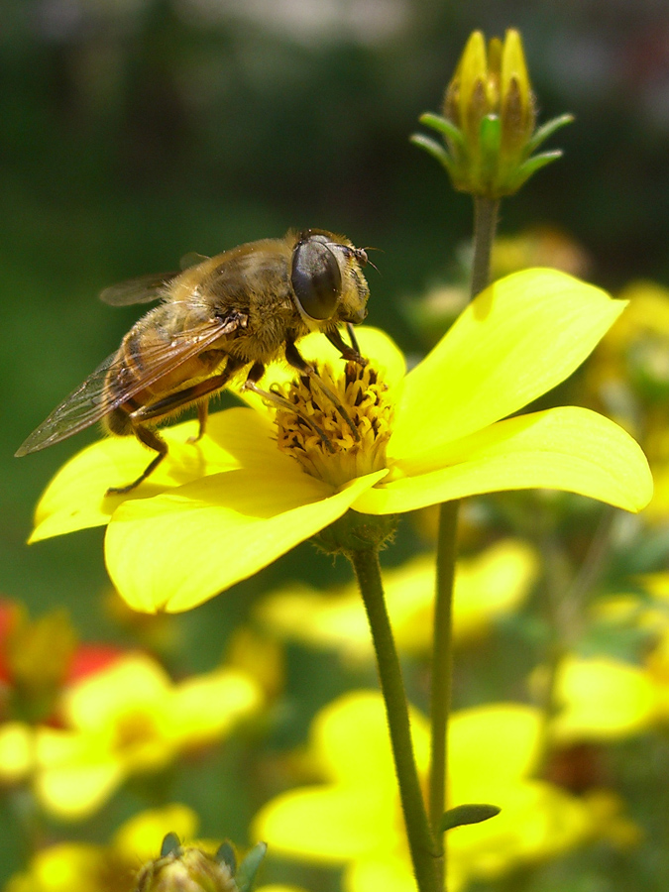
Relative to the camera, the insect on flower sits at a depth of 0.080 metres.
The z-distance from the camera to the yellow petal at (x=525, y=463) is 0.068 metres.
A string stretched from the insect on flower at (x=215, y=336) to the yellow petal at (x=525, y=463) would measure 0.019 metres.
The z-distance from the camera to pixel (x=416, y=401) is 0.082 metres.
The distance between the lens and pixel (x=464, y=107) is 0.077 metres.
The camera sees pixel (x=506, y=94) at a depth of 0.077 metres.
